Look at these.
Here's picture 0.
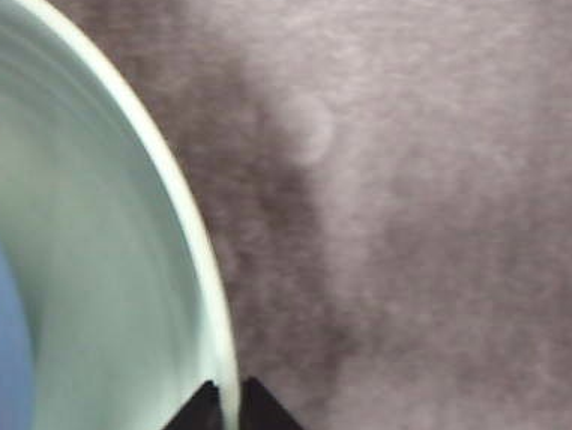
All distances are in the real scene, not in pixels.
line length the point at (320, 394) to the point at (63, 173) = 0.072 metres
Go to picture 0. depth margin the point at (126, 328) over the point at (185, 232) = 0.025 metres
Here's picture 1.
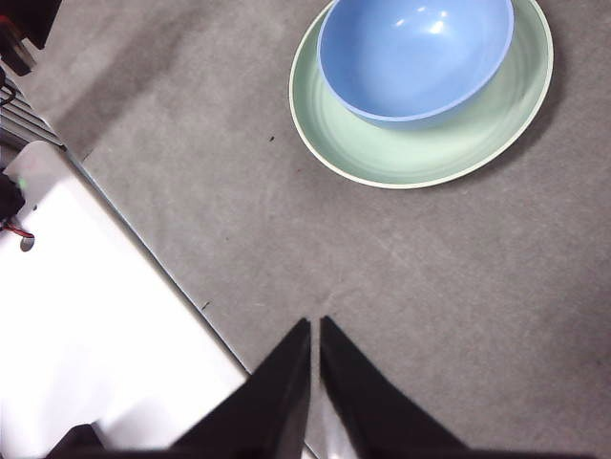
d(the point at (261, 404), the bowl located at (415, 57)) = 0.344 metres
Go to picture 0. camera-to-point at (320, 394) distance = 0.138 metres
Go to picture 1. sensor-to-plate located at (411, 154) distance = 0.341 metres
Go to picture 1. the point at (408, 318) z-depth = 0.312 metres
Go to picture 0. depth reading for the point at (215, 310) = 0.110 metres
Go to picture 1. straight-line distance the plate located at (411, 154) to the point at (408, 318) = 0.127 metres
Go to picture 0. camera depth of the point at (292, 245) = 0.142 metres
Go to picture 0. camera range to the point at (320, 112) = 0.143 metres
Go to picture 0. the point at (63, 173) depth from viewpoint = 0.143 metres
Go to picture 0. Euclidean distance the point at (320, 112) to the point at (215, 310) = 0.053 metres
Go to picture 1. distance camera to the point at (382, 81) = 0.360 metres
